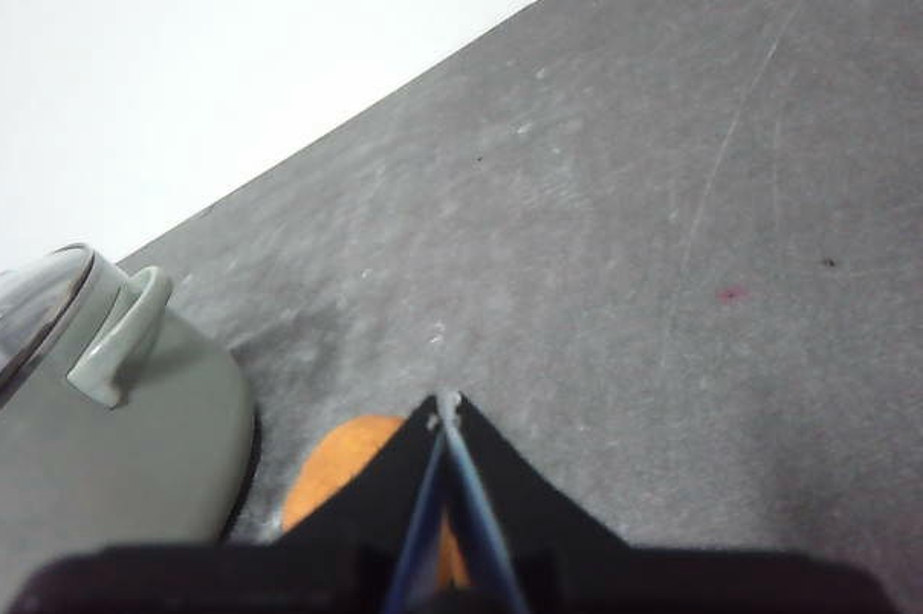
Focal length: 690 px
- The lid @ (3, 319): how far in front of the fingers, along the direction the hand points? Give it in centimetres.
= 27.1
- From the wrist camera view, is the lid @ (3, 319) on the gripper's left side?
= Yes.
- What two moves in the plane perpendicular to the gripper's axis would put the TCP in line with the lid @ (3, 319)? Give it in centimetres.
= 27.0 to the left, 10.4 down
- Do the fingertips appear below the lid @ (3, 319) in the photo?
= Yes.
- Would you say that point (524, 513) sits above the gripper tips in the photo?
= No.
